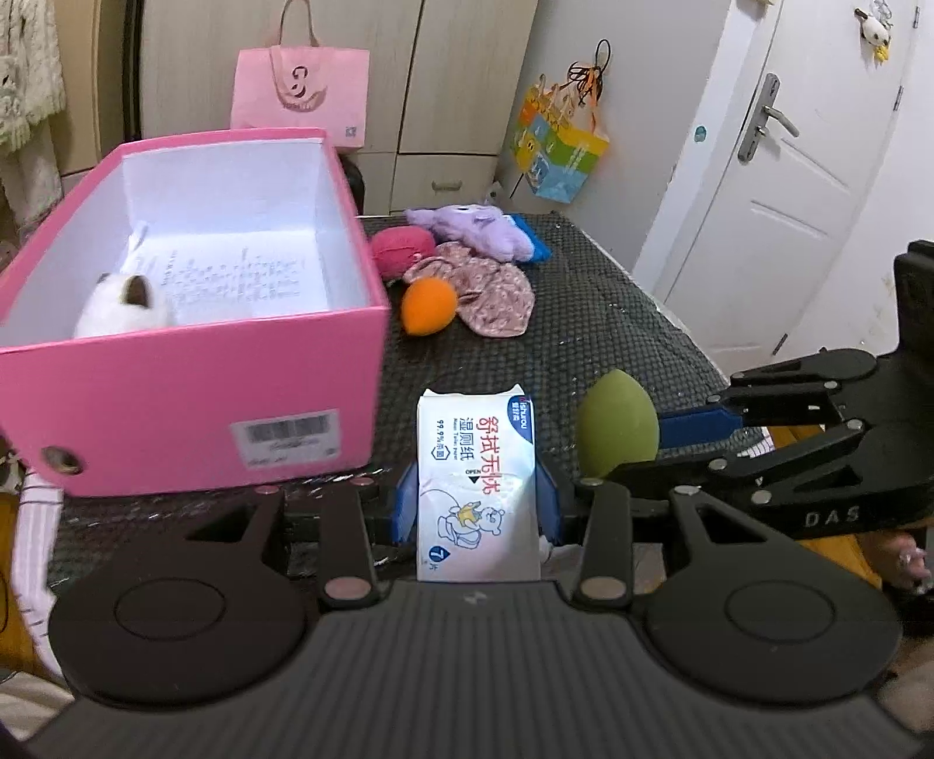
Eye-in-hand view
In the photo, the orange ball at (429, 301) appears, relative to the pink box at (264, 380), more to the right.
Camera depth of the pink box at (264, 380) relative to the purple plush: closer.
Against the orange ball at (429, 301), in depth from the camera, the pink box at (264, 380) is closer.
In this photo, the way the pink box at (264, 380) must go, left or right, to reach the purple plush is right.
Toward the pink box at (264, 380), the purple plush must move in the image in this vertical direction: down.
